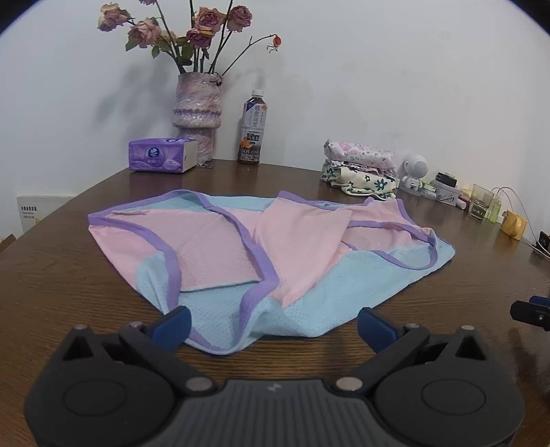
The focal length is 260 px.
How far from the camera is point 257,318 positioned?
139 mm

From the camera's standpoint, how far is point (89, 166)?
0.685 m

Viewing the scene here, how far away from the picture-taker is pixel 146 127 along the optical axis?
25.75 inches

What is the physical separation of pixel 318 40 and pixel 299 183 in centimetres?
47.2

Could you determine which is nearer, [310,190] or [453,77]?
[310,190]

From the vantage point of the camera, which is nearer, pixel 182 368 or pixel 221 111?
pixel 182 368

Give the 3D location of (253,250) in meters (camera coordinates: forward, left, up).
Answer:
(0.242, 0.020, -0.001)

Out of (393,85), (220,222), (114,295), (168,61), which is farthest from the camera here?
(393,85)

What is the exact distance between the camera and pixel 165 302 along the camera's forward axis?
0.528 feet

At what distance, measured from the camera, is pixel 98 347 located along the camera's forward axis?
66 millimetres

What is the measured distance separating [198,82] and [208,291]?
1.818ft

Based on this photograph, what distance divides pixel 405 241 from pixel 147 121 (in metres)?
0.762

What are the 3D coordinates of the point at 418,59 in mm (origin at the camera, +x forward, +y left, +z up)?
(571, -479, 630)

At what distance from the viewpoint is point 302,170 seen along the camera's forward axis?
70.7 cm

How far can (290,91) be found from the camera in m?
0.639

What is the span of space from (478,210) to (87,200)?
104.4 cm

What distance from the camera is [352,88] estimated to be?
0.636 meters

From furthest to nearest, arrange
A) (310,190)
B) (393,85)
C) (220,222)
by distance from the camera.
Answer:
(393,85), (310,190), (220,222)

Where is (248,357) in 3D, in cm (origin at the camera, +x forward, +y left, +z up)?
(14.9, 1.7, -6.8)

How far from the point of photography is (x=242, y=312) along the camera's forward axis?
0.145 m

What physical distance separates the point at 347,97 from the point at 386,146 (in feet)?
0.677

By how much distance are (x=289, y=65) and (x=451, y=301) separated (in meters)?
0.711

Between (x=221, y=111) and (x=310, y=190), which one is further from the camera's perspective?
(x=221, y=111)
